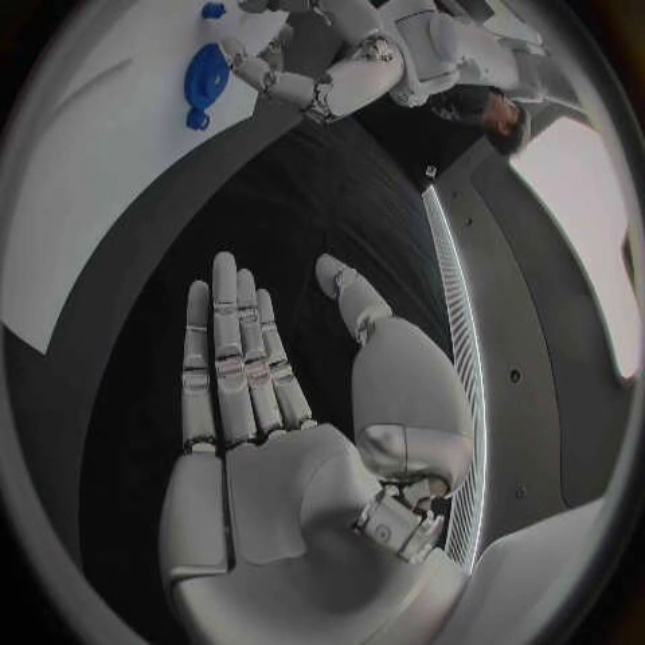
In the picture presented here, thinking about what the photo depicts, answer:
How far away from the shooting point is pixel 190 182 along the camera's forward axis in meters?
0.198

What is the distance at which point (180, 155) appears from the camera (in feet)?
0.465
